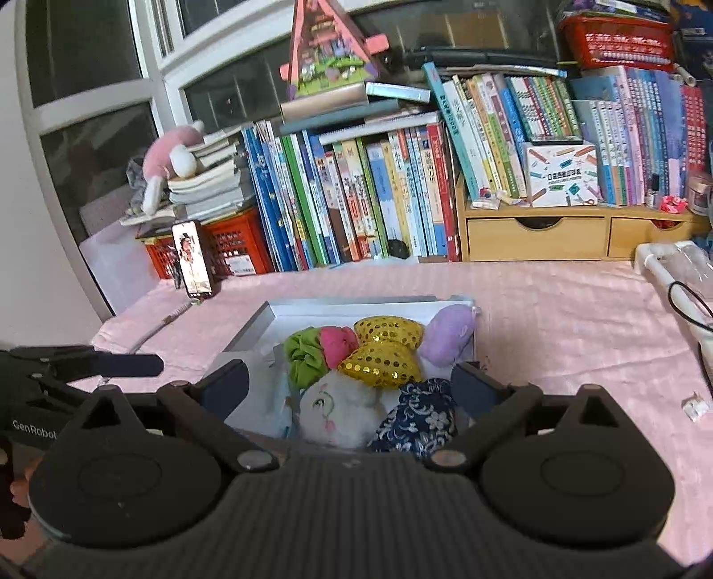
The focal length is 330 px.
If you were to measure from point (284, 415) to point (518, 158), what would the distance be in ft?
1.66

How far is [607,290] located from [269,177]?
1.903 ft

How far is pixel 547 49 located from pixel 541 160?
0.37m

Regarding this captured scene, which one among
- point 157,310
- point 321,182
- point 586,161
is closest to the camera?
point 586,161

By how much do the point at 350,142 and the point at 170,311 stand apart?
1.599ft

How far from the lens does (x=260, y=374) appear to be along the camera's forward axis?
0.33 meters

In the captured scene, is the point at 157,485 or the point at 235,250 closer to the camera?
the point at 157,485

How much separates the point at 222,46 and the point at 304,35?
306mm

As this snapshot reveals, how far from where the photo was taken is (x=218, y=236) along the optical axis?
0.64 metres

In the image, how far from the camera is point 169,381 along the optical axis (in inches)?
16.50

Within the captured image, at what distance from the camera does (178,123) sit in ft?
2.60

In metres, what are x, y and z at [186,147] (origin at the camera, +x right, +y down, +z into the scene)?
(-0.351, -0.290, 0.596)

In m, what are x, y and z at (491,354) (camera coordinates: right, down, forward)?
(0.153, 0.077, 0.341)

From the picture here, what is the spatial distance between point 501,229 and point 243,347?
41.4 centimetres

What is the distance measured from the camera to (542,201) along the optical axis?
439 millimetres

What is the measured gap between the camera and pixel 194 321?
558 mm

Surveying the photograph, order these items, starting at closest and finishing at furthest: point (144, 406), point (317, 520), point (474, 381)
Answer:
1. point (317, 520)
2. point (144, 406)
3. point (474, 381)

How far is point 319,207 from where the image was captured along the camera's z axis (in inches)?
23.42

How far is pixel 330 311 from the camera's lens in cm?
46.3

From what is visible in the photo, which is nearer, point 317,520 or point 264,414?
point 317,520

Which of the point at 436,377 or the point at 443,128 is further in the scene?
the point at 443,128

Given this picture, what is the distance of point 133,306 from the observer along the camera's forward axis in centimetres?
69.1

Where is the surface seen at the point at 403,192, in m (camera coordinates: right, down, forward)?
(0.086, -0.158, 0.548)
